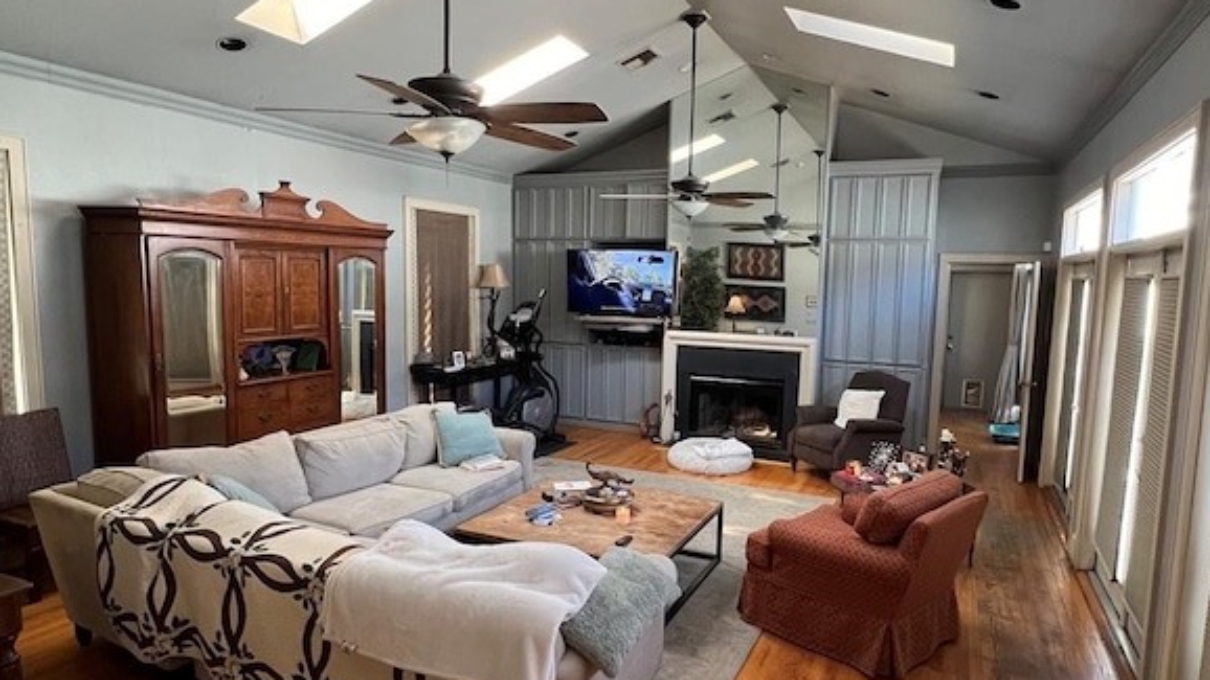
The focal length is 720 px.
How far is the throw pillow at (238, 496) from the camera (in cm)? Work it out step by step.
Edge pixels: (208, 476), (270, 511)
True size ~ 32.3 cm
Size in pixels = sqrt((270 - 208)**2 + (511 - 476)**2) = 71 px
Distance from the camera = focal length * true size / size in pixels = 720 * 32.3 / 71 = 327.5 cm
